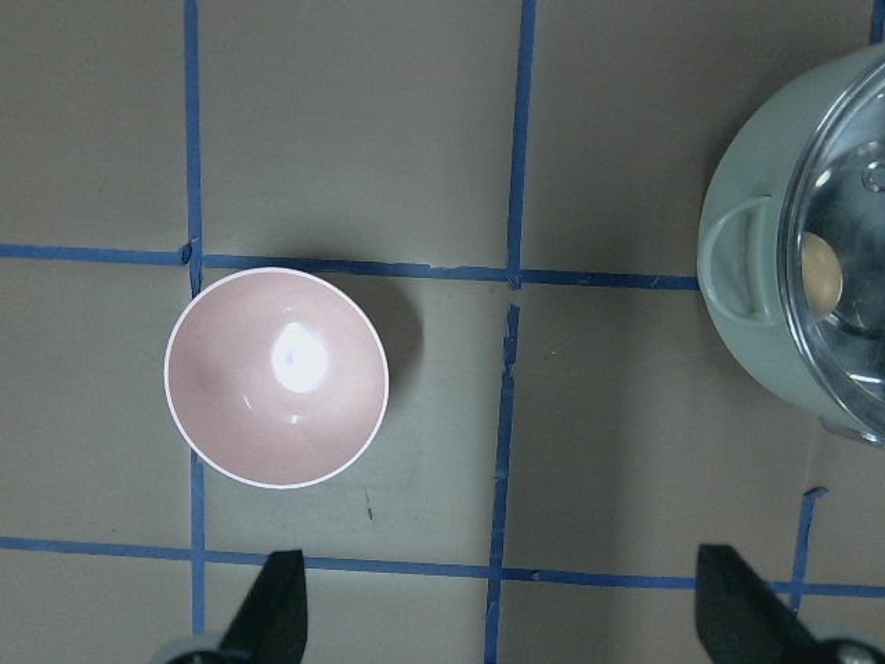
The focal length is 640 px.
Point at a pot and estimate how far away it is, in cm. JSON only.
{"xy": [791, 238], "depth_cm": 33.9}
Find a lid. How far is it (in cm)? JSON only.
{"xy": [831, 255], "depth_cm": 39.9}
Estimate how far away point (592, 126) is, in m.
0.46
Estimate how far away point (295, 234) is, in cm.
47.8
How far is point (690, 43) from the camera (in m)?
0.45
